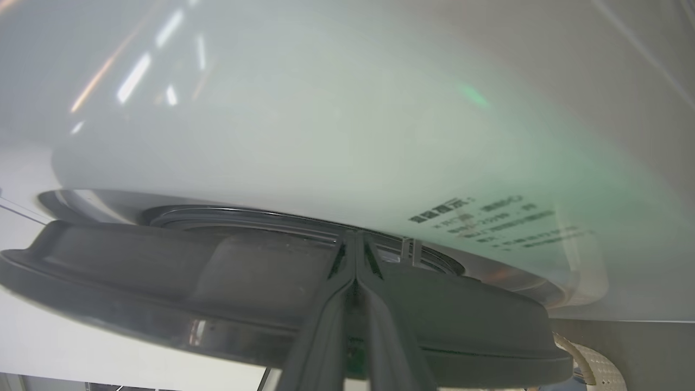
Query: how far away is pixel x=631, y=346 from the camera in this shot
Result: Approx. 36.2 cm.
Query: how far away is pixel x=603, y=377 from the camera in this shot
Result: Approx. 31.0 cm.
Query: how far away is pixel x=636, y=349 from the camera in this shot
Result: Approx. 35.5 cm.
